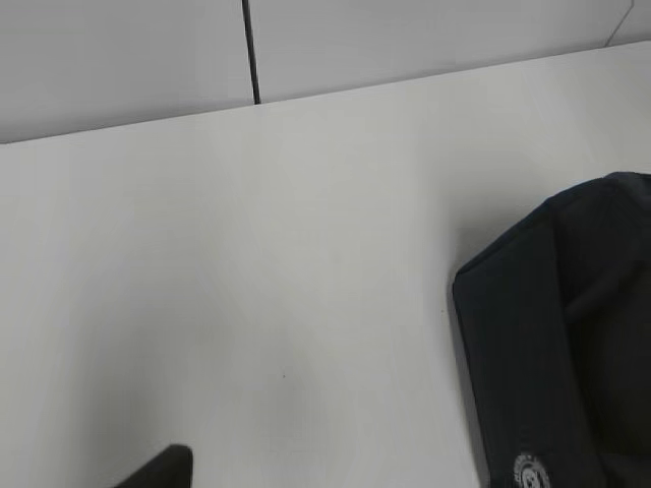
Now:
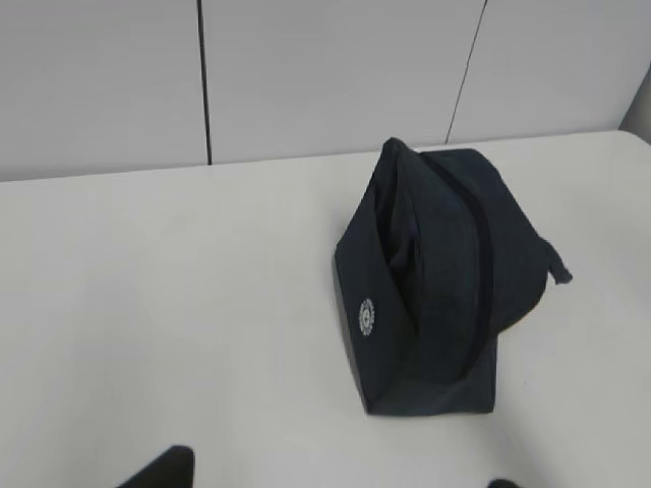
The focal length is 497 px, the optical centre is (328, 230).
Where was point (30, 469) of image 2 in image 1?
out of view
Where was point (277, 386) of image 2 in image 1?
out of view
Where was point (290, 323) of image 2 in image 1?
out of view
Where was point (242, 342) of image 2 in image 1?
out of view
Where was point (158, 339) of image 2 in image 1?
out of view
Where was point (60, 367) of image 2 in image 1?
out of view
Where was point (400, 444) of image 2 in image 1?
out of view
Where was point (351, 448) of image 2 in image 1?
out of view
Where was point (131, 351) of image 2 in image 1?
out of view
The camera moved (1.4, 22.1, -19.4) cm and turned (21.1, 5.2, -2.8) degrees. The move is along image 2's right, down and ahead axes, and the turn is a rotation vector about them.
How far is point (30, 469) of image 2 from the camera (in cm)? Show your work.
Match in image 1: out of view, so can't triangulate
Depth by eye: about 31.1 cm
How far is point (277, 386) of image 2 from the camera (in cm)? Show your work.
Match in image 1: out of view, so can't triangulate
Depth by eye: about 36.4 cm
